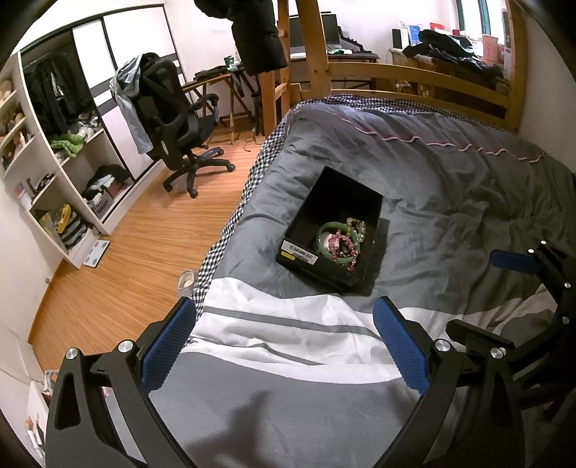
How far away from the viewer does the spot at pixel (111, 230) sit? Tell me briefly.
Approximately 146.1 centimetres.
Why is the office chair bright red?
The office chair is actually black, not red.
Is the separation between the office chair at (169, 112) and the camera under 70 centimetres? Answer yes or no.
no
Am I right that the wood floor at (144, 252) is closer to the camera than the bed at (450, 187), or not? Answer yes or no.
no
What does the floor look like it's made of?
It appears to be made of wood or a wood-look laminate.
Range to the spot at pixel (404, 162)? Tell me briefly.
About 47.5 centimetres from the camera.
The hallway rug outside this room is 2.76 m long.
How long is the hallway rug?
The hallway rug is 2.76 m long.
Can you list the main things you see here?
Bed, open box with jewelry, office chair, desk, shelves, wardrobe, gripper.
